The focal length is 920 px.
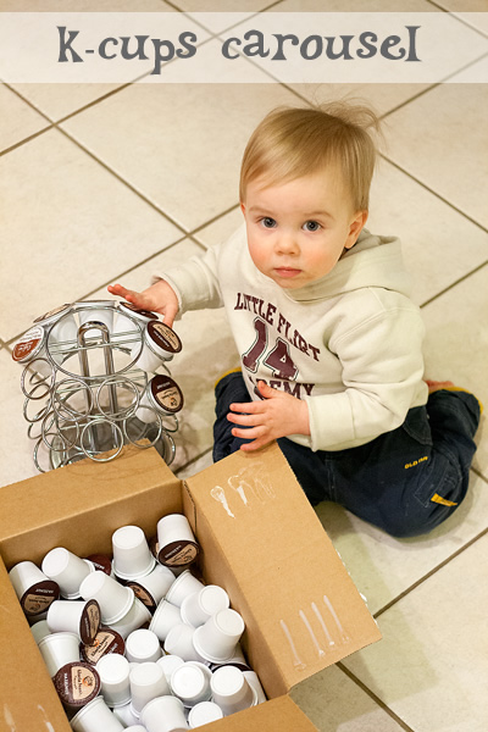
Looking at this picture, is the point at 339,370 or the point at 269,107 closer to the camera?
the point at 339,370

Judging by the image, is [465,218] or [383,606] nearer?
[383,606]

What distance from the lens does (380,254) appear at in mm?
1051

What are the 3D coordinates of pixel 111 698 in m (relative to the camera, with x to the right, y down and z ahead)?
(-0.14, 0.35, 0.98)

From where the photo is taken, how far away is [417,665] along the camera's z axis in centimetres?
112

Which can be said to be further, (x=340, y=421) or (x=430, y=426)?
(x=430, y=426)

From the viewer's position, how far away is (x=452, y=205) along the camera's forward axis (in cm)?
156

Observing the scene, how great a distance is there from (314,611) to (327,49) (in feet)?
3.97

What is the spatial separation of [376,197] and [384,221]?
0.18 ft

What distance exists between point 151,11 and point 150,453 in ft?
3.64

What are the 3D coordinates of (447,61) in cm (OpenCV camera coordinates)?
(39, -58, 176)

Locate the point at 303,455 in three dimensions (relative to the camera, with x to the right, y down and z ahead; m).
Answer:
(0.08, 0.12, 1.18)

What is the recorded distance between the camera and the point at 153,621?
1.04m

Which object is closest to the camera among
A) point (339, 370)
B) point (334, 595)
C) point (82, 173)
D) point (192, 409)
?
point (334, 595)

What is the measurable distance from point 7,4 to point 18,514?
123cm

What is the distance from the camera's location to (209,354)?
1389 millimetres

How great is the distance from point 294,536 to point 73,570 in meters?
0.25

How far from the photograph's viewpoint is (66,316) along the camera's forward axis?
1.04m

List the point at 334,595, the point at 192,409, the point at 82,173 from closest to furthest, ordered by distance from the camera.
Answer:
the point at 334,595, the point at 192,409, the point at 82,173

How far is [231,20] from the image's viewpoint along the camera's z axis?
1.81 meters

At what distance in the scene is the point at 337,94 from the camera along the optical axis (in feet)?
5.53

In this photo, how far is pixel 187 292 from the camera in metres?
1.18

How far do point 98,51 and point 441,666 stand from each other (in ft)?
4.12
